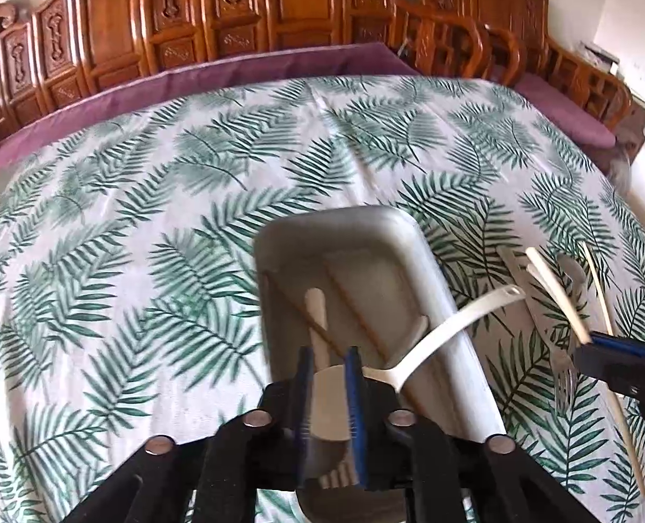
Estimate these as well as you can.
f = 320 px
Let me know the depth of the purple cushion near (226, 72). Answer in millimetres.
814 millimetres
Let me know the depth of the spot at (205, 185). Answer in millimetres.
333 millimetres
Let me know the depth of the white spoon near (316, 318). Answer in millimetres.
235 millimetres
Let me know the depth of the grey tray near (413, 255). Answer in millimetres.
240 millimetres
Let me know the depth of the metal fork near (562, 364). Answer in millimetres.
199 millimetres
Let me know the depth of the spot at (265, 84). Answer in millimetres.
492 millimetres
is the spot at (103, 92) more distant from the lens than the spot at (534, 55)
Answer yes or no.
No
